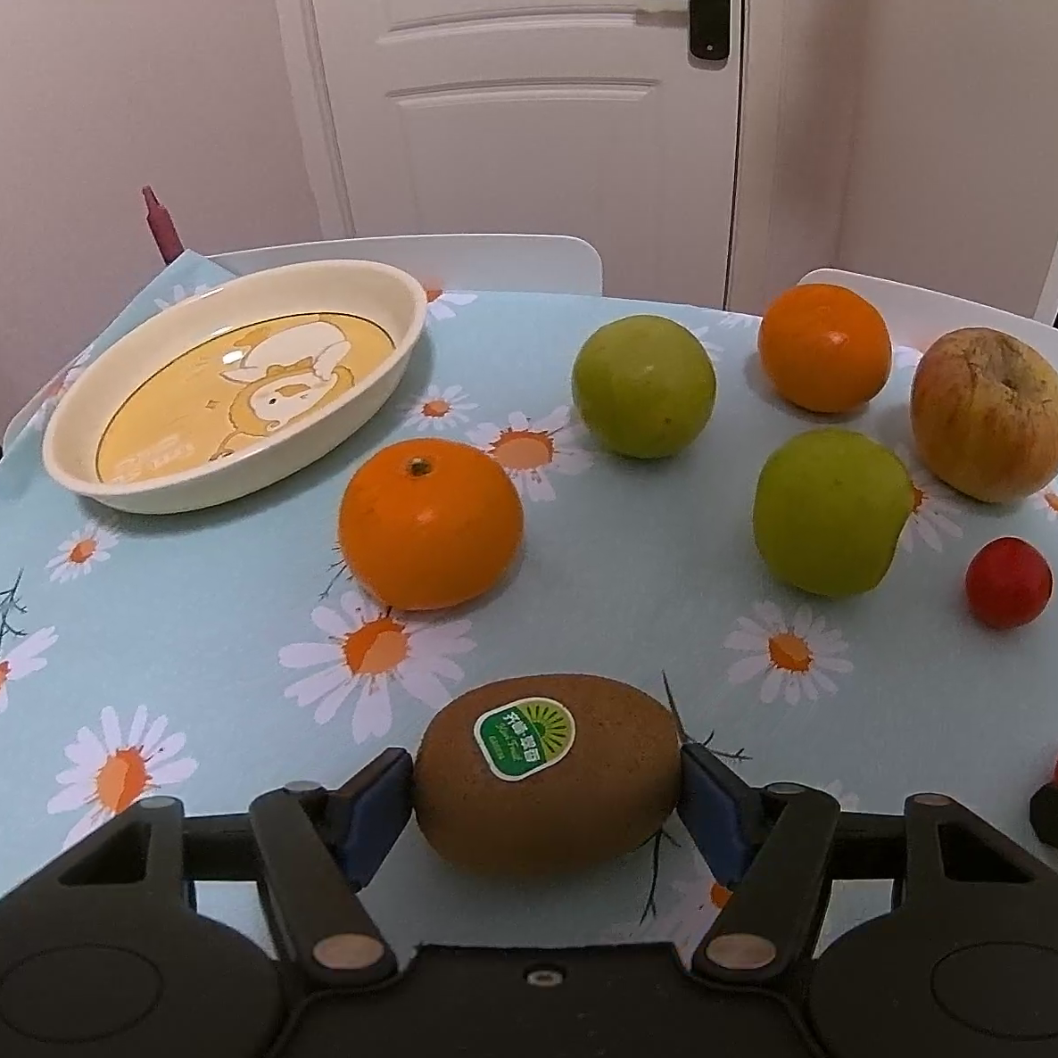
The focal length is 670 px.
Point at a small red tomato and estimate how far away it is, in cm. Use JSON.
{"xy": [1007, 576], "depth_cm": 18.3}
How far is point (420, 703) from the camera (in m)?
0.192
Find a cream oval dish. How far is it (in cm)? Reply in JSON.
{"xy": [229, 392], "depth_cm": 30.0}
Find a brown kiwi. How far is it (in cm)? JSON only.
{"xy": [600, 786], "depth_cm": 12.9}
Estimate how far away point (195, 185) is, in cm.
80.6
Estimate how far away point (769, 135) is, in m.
0.867
